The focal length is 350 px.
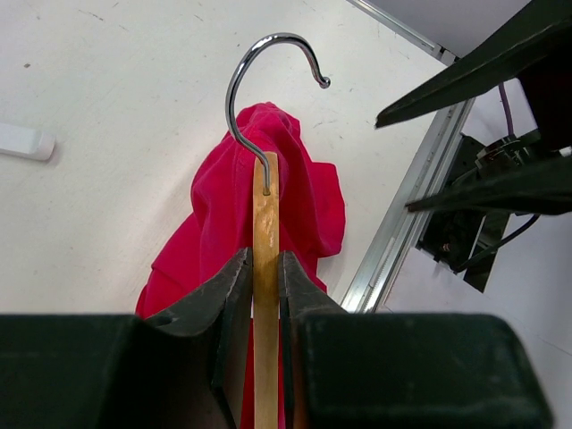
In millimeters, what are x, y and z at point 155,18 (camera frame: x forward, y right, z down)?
(481, -172, -277)

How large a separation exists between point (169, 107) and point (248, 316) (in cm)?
39.2

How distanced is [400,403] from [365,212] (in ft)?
1.470

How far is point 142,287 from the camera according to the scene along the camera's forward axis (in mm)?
383

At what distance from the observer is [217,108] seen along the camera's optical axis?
46.3 cm

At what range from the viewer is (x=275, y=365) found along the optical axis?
0.153 metres

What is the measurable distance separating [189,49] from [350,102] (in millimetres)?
239

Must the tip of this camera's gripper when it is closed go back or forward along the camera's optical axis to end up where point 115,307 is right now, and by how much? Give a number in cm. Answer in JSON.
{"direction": "forward", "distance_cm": 22.3}

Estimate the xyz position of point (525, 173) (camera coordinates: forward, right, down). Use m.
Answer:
(0.129, 0.091, -0.016)

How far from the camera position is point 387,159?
0.496 meters

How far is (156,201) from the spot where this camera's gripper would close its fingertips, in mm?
300

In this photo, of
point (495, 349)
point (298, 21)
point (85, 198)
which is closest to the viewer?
point (495, 349)

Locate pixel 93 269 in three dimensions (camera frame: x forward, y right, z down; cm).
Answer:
(37.8, -20.2, 5.6)

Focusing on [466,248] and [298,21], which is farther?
[298,21]

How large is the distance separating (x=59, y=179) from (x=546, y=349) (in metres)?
0.656

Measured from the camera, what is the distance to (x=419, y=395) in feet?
0.099

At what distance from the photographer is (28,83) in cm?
41.9

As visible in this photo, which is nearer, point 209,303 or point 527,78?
point 209,303

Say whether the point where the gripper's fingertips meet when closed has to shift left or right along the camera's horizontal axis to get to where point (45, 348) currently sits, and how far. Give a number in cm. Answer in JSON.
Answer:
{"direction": "left", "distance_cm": 1.7}

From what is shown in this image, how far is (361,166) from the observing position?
0.483 metres

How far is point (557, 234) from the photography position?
52.5 cm

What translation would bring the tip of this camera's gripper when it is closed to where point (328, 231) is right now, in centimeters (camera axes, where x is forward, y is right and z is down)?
(27.3, 6.4, -0.1)

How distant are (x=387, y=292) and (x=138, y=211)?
1.043 ft

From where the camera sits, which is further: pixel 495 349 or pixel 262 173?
pixel 262 173

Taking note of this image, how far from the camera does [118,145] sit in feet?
1.384

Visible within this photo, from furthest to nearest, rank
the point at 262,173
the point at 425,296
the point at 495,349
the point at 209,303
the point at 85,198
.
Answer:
the point at 425,296 → the point at 85,198 → the point at 262,173 → the point at 209,303 → the point at 495,349

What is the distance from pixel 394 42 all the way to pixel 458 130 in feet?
0.579
